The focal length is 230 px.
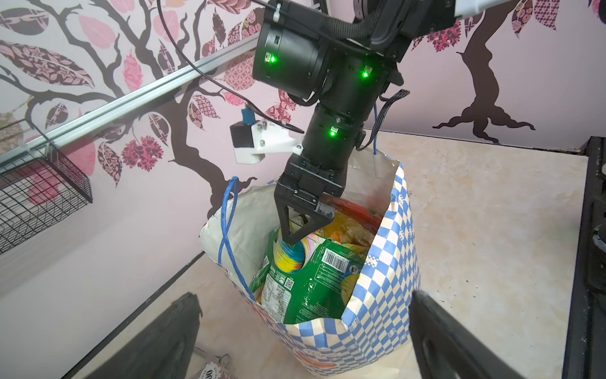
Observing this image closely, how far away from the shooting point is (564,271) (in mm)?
390

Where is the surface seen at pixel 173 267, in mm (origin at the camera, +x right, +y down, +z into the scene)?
(-382, 215, 674)

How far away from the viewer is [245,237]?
418mm

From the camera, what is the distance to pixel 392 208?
0.271 m

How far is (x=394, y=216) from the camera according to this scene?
10.34 inches

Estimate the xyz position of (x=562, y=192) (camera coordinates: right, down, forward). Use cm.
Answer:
(54.4, 0.6, 48.2)

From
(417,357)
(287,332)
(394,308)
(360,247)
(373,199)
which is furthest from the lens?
(373,199)

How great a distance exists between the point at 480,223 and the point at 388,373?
34.1cm

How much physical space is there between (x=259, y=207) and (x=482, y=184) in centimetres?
53.4

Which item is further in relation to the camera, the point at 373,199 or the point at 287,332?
the point at 373,199

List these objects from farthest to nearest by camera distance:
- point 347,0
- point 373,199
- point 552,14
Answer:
point 347,0, point 552,14, point 373,199

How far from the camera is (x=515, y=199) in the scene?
0.504 meters

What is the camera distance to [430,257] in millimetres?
472

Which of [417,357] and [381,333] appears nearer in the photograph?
[417,357]

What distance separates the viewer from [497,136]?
69.7 centimetres

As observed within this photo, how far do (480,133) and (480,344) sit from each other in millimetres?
855

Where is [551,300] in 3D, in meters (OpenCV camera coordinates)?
(0.391, 0.163, 0.369)

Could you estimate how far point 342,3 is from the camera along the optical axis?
73.9 centimetres

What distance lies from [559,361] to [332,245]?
13.28 inches

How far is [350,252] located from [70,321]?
673mm

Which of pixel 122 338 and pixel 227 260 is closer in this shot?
pixel 227 260

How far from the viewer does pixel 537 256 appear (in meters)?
0.416

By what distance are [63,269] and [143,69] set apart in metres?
0.452
